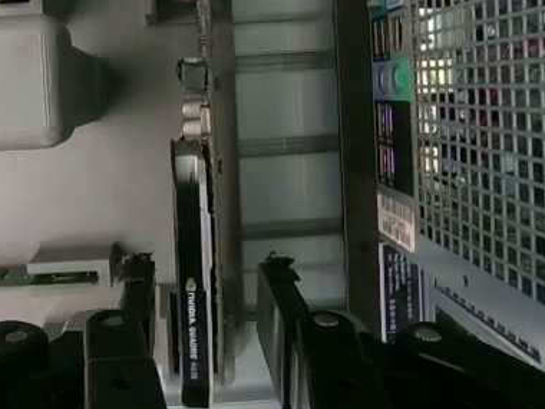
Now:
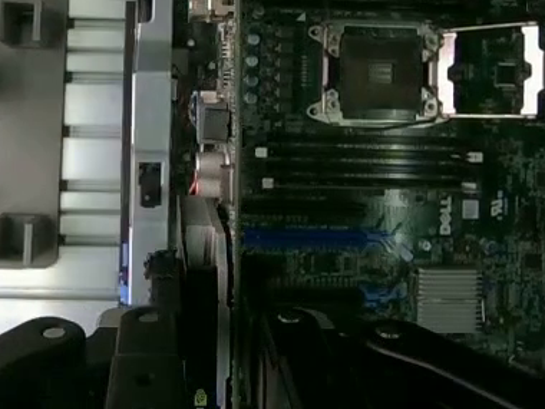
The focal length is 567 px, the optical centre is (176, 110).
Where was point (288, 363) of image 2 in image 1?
on the gripper
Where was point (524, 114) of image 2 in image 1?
out of view
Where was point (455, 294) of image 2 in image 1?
out of view
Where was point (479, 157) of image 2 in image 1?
out of view
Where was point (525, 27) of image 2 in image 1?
out of view
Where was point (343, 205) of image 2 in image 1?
out of view
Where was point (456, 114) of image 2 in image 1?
out of view
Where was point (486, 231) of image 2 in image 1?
out of view
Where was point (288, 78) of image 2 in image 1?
out of view
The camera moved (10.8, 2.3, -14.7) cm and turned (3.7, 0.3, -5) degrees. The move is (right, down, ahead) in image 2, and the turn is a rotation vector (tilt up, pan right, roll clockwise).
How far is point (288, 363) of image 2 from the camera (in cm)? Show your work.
Match in image 1: it moves with the camera, so can't triangulate
Depth ≈ 9.1 cm
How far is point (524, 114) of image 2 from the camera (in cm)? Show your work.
Match in image 1: out of view, so can't triangulate
Depth ≈ 35.4 cm
